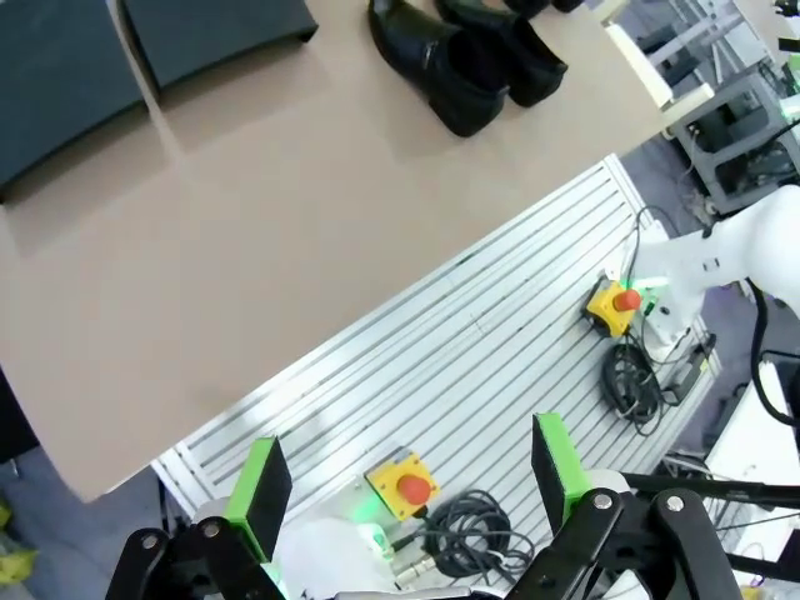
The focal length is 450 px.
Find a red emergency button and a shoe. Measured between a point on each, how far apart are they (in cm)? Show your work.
Red emergency button: pixel (413, 486), depth: about 56.0 cm
Shoe: pixel (440, 56), depth: about 53.0 cm
Gap in the image plane: about 56.1 cm
Depth gap = 56.0 - 53.0 = 3.0 cm
Total distance = sqrt(gap in the image plane^2 + depth gap^2) = sqrt(56.1^2 + 3.0^2) = 56.2 cm
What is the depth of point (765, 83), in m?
1.511
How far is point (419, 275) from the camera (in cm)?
55.9
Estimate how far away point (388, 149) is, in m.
0.570
